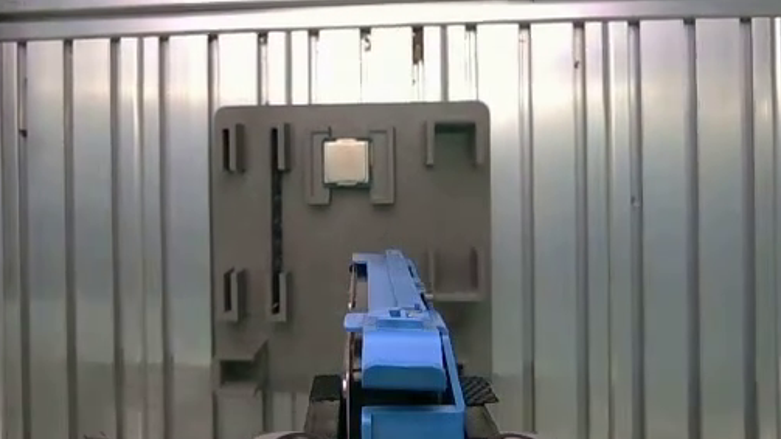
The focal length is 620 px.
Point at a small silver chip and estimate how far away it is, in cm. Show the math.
Position in the image: (347, 157)
Opposite edges: (346, 138), (346, 185)
Size in the image = 185 − 138 = 47 px
Physical size ≈ 3.4 cm
Depth = focal length × physical size ÷ size in the image = 620 × 3.4 ÷ 47 = 44.9 cm
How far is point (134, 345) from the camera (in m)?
0.486
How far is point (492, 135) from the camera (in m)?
0.462
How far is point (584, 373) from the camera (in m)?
0.454
